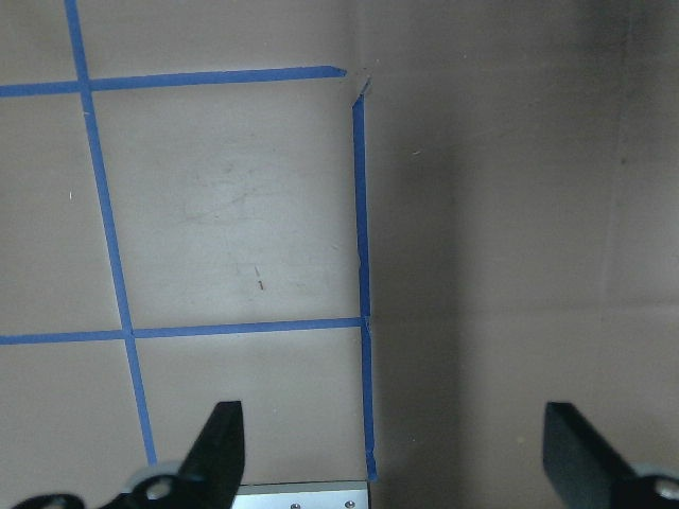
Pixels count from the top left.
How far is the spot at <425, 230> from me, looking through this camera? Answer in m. Around 0.469m.
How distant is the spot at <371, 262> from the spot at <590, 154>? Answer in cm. Best guess: 22.3cm.
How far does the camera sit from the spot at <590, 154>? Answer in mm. 453mm or so.
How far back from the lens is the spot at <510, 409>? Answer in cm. The spot at <510, 409> sits about 52.6cm away.
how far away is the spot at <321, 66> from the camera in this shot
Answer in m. 0.427m, roughly.
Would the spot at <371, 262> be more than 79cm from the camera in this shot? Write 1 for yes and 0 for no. 0
